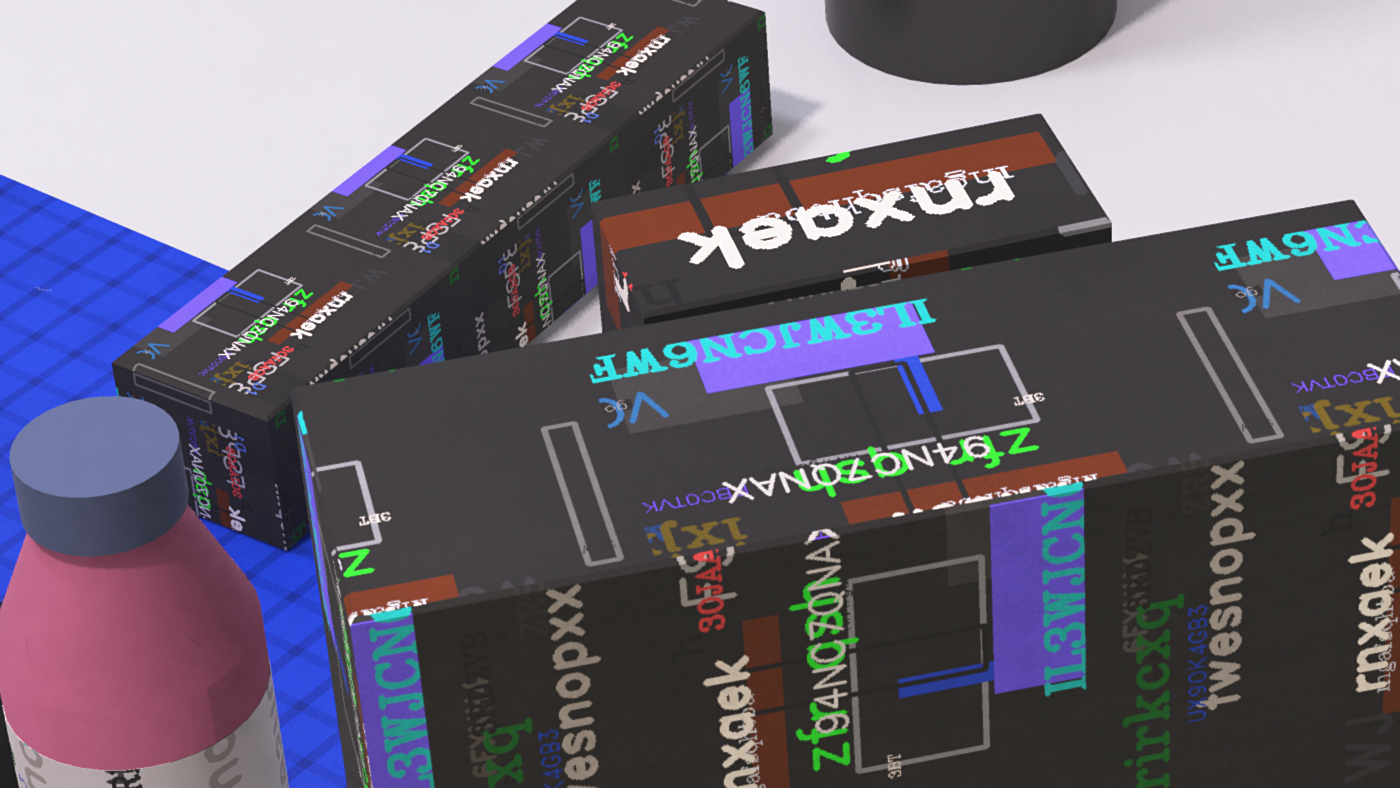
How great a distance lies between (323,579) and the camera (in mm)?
637

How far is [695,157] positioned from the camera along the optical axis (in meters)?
1.051

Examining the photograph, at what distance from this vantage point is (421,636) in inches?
23.33

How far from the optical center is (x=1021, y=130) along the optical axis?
760 mm

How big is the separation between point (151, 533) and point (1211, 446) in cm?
22.7

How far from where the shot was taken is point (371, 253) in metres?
0.982

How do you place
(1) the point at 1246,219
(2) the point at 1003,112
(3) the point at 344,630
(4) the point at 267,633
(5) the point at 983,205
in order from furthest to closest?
(2) the point at 1003,112
(4) the point at 267,633
(5) the point at 983,205
(1) the point at 1246,219
(3) the point at 344,630

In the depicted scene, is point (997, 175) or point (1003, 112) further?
point (1003, 112)

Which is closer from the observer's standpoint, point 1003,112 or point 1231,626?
point 1231,626

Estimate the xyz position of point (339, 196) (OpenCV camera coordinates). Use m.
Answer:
(-0.084, -0.046, 1.002)

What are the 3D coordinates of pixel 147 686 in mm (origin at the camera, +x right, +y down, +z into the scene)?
(-98, 52, 766)

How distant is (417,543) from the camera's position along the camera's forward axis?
60.2cm

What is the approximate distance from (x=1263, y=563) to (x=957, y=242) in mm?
130

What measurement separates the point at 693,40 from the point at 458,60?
0.094m

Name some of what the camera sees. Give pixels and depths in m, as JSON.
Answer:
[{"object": "bottle", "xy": [128, 617], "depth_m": 0.763}]

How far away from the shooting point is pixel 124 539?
2.483 ft

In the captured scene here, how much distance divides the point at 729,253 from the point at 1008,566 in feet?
0.458

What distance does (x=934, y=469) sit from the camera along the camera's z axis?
1.996ft
